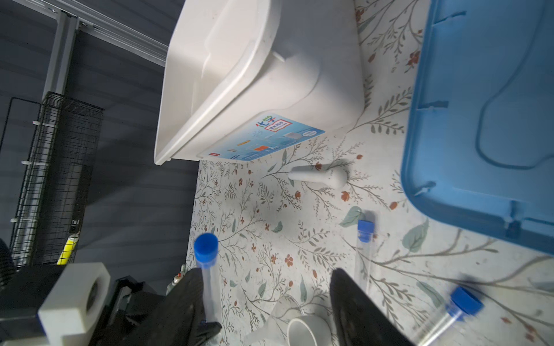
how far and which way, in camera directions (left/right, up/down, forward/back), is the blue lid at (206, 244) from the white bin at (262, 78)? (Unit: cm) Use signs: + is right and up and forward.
[-3.6, -10.7, -1.6]
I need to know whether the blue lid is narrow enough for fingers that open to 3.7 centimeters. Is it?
yes
